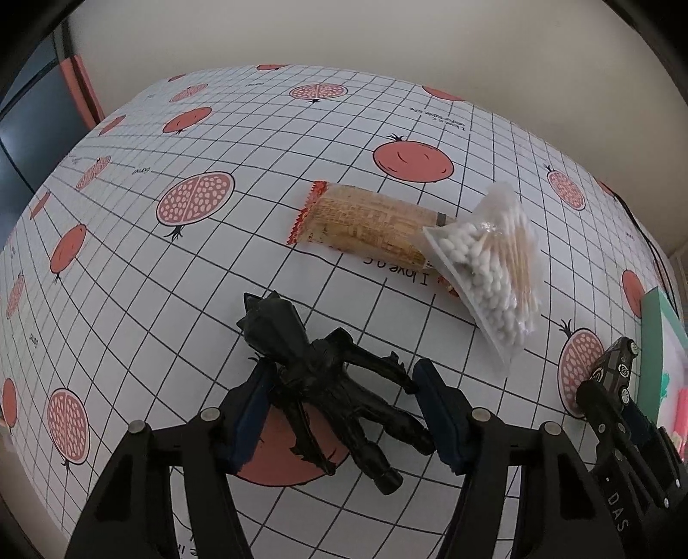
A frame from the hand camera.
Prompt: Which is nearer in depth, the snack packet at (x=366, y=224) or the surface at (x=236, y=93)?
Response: snack packet at (x=366, y=224)

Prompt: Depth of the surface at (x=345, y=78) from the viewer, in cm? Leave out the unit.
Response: 28.1

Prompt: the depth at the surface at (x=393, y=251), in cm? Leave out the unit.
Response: 13.3

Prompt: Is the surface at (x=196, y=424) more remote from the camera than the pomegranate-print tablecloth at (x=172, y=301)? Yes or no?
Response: no

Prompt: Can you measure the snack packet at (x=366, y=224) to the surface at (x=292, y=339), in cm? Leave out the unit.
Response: 7.0

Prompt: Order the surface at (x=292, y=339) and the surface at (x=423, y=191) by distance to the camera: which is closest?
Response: surface at (x=292, y=339)

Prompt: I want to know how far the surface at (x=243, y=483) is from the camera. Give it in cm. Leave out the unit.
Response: 10.0

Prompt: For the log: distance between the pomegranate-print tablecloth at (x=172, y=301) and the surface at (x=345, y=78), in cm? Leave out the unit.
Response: 35.9

